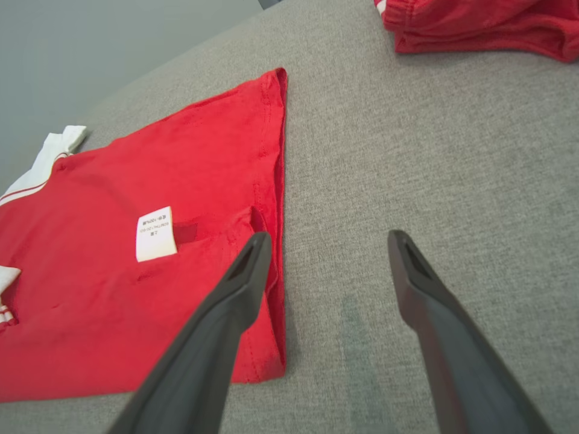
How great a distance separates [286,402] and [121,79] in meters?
0.833

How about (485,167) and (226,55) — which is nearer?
(485,167)

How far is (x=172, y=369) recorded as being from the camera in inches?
2.49

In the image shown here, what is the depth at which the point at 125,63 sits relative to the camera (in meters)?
0.700

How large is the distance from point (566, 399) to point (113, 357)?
23.9 centimetres

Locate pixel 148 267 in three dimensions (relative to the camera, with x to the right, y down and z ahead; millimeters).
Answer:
(-89, 32, 197)

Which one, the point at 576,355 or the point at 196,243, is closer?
the point at 576,355

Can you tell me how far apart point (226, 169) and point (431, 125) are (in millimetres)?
139

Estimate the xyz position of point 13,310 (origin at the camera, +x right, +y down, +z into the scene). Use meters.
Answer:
(-0.243, 0.082, 0.274)

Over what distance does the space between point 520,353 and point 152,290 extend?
0.197 m

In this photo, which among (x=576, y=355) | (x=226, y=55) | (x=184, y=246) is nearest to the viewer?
(x=576, y=355)

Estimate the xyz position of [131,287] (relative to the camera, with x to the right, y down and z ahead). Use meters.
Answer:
(-0.101, 0.045, 0.200)

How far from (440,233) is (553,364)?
68mm

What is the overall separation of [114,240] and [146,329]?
88 mm

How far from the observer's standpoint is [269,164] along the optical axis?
0.196m

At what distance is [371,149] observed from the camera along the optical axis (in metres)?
0.173

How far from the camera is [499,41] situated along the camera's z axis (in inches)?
6.22

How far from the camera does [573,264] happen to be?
11.1 centimetres

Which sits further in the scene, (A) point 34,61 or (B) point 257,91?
(A) point 34,61

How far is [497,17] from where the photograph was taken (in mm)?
145

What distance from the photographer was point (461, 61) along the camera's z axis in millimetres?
170

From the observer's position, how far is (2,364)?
0.241 m

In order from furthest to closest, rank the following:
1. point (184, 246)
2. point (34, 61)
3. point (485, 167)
point (34, 61)
point (184, 246)
point (485, 167)
